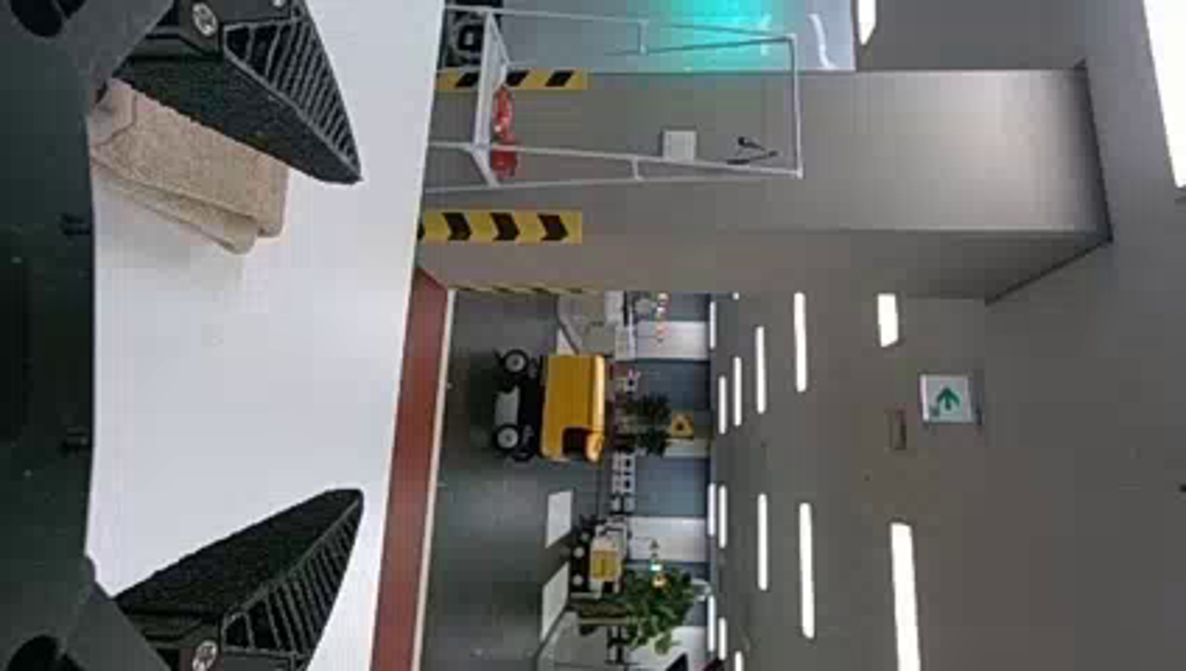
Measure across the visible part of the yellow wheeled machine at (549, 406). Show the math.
True span: about 70.2 cm
Opposite edges: (549, 356), (549, 457)
Span in the image = 457 - 356 = 101 px
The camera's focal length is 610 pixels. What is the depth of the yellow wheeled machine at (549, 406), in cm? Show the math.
Distance from the camera = focal length * true span / span in the image = 610 * 70.2 / 101 = 424.0 cm
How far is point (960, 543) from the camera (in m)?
3.198
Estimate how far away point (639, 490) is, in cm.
1248.8
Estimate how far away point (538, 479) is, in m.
5.831
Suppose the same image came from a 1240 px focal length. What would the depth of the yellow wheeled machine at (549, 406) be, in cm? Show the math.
Distance from the camera = focal length * true span / span in the image = 1240 * 70.2 / 101 = 861.9 cm
